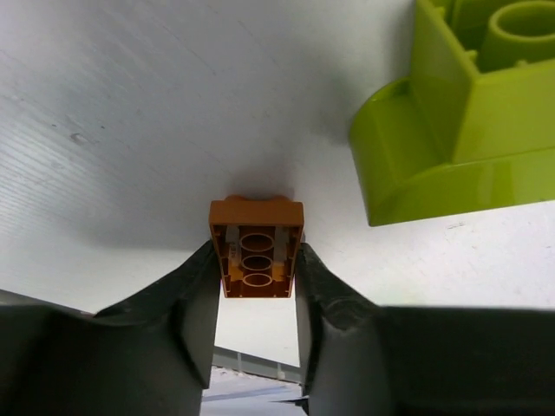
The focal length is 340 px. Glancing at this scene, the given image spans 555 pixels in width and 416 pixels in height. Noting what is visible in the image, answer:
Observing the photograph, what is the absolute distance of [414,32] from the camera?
0.076m

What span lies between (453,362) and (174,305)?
64 mm

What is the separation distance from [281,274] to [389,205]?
78 mm

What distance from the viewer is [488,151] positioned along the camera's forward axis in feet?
0.212

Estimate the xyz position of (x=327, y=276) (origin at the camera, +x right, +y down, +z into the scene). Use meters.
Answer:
(0.017, 0.020, 0.101)

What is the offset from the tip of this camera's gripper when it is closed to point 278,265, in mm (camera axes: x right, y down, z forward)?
(9, 6, -8)

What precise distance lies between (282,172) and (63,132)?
6.7 centimetres

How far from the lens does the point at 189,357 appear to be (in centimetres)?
8.9

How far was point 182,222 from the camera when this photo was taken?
135 millimetres

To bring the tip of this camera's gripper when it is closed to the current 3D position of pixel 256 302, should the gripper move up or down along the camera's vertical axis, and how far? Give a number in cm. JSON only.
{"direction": "down", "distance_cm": 3.8}

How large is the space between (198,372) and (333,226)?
0.075 meters

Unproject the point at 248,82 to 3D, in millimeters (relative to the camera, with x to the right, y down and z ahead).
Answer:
(-6, -33, 87)

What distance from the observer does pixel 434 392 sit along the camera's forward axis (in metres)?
0.030

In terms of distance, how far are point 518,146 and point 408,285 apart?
14.2cm

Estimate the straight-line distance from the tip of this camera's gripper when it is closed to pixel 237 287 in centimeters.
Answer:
2.2

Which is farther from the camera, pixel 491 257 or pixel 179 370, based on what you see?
pixel 491 257

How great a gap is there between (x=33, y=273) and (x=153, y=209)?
0.090 m

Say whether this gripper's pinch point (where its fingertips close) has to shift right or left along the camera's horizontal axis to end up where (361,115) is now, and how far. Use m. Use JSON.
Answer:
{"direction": "right", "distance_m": 0.030}

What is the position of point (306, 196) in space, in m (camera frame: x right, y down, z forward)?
(0.013, -0.005, 0.124)

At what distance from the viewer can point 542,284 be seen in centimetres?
19.7

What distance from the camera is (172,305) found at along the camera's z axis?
0.079m

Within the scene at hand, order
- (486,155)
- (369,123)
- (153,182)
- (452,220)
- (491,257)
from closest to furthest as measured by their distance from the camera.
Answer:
1. (486,155)
2. (369,123)
3. (153,182)
4. (452,220)
5. (491,257)

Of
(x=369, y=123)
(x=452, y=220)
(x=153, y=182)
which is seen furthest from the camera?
(x=452, y=220)

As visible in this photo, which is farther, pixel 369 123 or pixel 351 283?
pixel 351 283

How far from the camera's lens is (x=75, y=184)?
0.380 feet

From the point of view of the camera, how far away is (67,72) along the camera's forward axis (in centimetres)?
8.3
